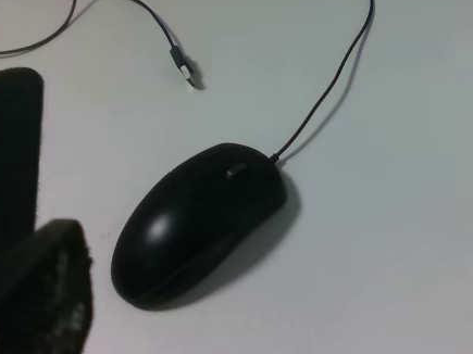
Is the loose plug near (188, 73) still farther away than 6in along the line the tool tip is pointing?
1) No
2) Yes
2)
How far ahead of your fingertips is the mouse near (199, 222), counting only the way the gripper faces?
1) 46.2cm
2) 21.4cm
2)
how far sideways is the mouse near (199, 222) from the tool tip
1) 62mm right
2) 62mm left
2)
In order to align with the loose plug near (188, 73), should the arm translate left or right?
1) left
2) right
1)
